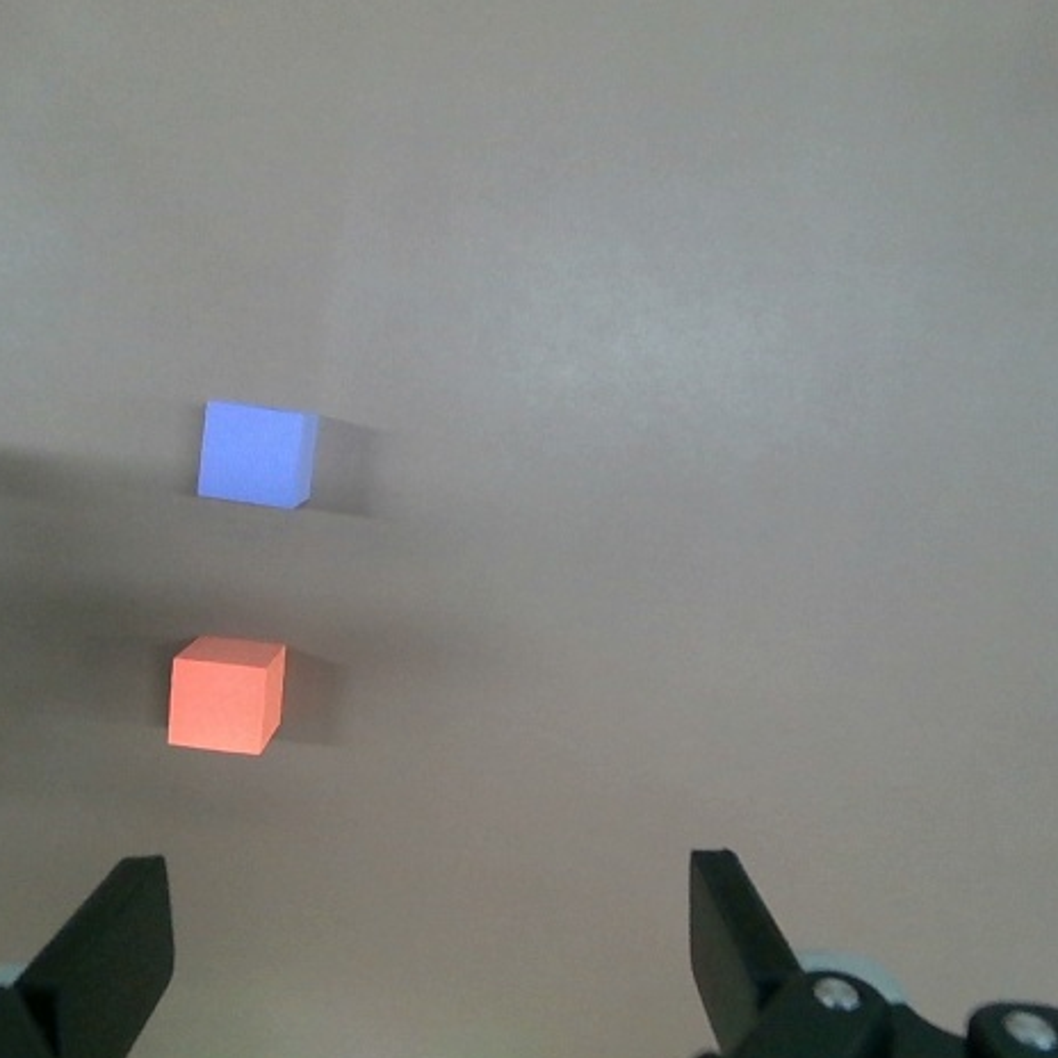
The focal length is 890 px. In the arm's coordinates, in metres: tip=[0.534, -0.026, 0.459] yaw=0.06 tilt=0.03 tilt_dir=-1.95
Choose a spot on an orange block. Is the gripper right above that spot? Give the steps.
Orange block: pixel (226, 680)
Spot straight below the gripper: (477, 534)
Offset right in the image ≈ -0.165 m
Offset up in the image ≈ -0.087 m
Image right, in the arm's axes = (cos(yaw), sin(yaw)) = (cos(0.06), sin(0.06)) = (0.998, 0.060)
Image up, in the arm's axes = (-sin(yaw), cos(yaw)) = (-0.060, 0.998)
Move = offset right * image right + offset up * image up = -0.165 * (0.998, 0.060) + (-0.087) * (-0.060, 0.998) = (-0.159, -0.097) m
Goal = tip + move = (0.534, -0.026) + (-0.159, -0.097) = (0.375, -0.123) m
Distance to move = sqrt((-0.159)^2 + (-0.097)^2) = 0.186 m
Lined up (within 0.02 m)? 0.186 >= 0.02, so no
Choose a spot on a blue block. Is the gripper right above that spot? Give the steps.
Blue block: pixel (258, 452)
Spot straight below the gripper: (477, 534)
Offset right in the image ≈ -0.135 m
Offset up in the image ≈ 0.061 m
Image right, in the arm's axes = (cos(yaw), sin(yaw)) = (cos(0.06), sin(0.06)) = (0.998, 0.060)
Image up, in the arm's axes = (-sin(yaw), cos(yaw)) = (-0.060, 0.998)
Move = offset right * image right + offset up * image up = -0.135 * (0.998, 0.060) + 0.061 * (-0.060, 0.998) = (-0.138, 0.053) m
Goal = tip + move = (0.534, -0.026) + (-0.138, 0.053) = (0.396, 0.027) m
Distance to move = sqrt((-0.138)^2 + 0.053^2) = 0.148 m
Lined up (within 0.02 m)? 0.148 >= 0.02, so no
